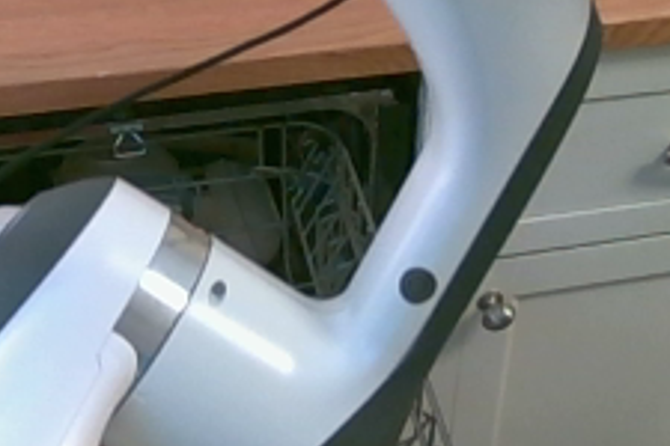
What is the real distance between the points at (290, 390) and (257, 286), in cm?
4.4
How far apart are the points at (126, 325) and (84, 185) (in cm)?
6.0
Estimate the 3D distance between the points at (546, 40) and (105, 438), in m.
0.222
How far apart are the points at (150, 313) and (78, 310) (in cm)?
2.6
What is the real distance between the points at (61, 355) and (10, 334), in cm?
2.2
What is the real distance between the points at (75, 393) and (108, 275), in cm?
4.5
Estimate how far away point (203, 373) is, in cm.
43.3
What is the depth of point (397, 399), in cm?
44.9
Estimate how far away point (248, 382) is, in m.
0.438
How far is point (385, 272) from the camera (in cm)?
44.4
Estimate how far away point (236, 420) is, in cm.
43.7
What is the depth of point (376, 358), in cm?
44.4
